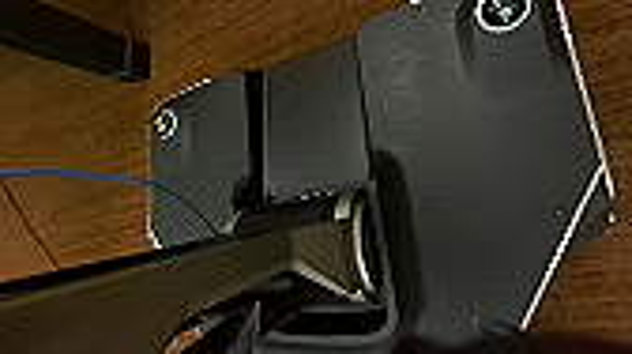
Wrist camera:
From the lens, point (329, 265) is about 31 centimetres away.
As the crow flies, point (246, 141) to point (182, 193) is 15 centimetres.
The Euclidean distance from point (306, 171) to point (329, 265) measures 22 centimetres.
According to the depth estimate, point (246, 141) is 54 centimetres from the camera.
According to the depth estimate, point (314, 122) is 53 centimetres from the camera.
